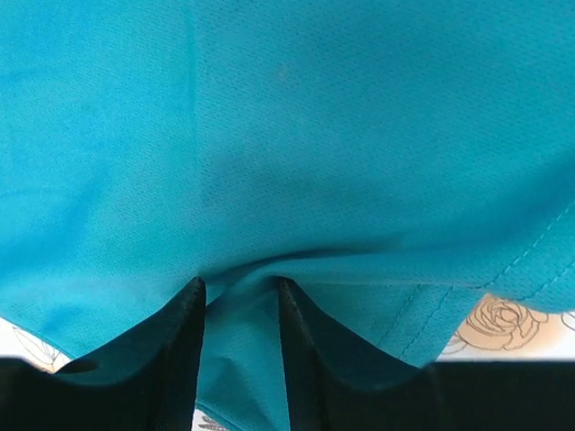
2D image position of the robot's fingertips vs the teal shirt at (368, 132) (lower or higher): Lower.
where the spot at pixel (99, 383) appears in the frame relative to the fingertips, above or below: Below.
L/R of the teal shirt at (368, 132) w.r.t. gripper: Right.
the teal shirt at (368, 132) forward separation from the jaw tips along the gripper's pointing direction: 1.7 centimeters.
